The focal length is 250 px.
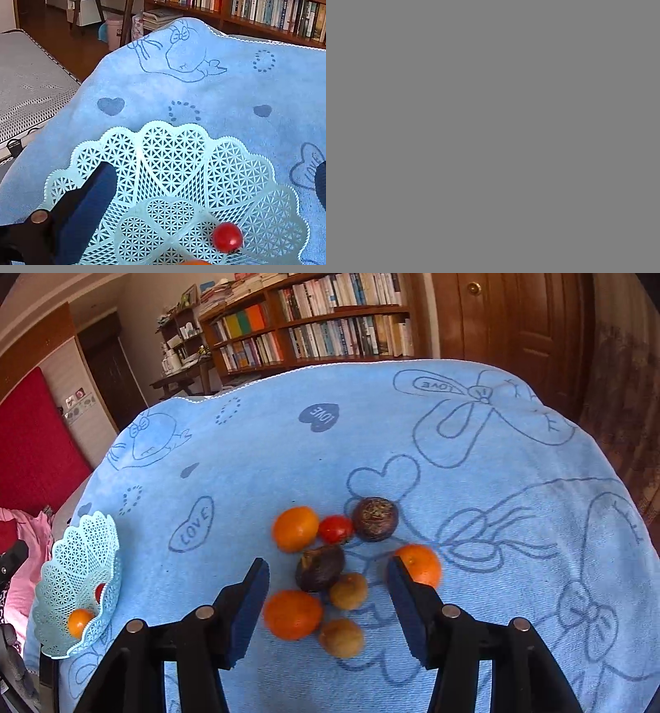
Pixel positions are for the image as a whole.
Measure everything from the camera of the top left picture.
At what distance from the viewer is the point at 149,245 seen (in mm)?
213

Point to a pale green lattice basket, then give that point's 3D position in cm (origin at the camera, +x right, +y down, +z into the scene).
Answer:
[241,177], at (7.8, 4.7, 24.3)

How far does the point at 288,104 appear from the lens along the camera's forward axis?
370 mm

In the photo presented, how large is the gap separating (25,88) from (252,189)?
3.968 ft

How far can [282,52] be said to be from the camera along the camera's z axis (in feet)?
1.574

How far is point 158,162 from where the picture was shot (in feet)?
0.868

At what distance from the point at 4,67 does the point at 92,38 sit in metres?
1.632

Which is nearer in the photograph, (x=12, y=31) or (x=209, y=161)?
(x=209, y=161)

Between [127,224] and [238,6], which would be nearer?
[127,224]

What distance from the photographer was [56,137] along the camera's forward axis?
274 mm

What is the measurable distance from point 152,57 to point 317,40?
1.190 metres

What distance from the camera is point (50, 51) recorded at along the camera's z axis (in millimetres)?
2472

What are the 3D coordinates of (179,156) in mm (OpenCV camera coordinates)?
(17, 26, 266)

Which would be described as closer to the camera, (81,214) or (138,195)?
(81,214)

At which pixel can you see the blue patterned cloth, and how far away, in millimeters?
(297, 89), 403 millimeters

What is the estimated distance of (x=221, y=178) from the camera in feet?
0.831

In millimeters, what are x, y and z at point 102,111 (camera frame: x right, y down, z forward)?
(-73, -23, 295)

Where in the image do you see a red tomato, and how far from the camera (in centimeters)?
[227, 236], 19.8 centimeters

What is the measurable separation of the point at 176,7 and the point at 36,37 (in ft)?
7.133

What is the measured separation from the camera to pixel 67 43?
2.657m
